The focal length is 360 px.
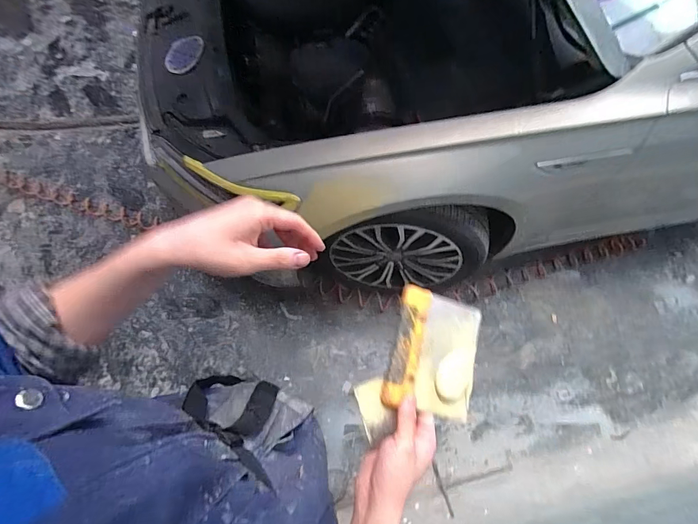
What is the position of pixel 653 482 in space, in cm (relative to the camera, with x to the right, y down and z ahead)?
(110.1, 79.7, 131.6)

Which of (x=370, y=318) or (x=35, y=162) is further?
(x=35, y=162)

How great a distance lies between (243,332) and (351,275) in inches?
21.62

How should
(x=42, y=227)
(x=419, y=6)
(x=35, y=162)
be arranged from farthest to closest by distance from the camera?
(x=35, y=162), (x=42, y=227), (x=419, y=6)

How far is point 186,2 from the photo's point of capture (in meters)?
1.32

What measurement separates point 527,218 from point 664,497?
1021mm

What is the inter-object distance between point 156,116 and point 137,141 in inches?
47.34

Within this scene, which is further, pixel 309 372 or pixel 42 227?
pixel 42 227

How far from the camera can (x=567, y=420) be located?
1.52m

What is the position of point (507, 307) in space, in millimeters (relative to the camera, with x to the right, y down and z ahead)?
(741, 212, 1707)

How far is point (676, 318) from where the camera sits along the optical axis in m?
1.82

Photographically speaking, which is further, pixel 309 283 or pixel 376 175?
pixel 309 283

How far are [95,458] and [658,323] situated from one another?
2299 millimetres

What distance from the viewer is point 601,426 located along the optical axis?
5.043ft

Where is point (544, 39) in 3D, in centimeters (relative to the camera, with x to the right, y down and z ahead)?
(58.4, -66.5, 109.2)

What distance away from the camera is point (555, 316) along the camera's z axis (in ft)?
5.63

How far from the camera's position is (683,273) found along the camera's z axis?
1.95m

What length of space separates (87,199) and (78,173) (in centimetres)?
25.0

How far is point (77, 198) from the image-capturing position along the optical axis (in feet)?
6.56

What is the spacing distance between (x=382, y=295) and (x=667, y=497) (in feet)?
3.84

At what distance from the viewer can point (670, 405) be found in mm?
1590

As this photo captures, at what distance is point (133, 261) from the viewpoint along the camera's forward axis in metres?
0.35

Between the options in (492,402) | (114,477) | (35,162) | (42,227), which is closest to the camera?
(114,477)
